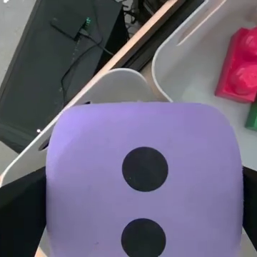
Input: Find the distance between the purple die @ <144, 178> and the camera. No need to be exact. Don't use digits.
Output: Nine centimetres
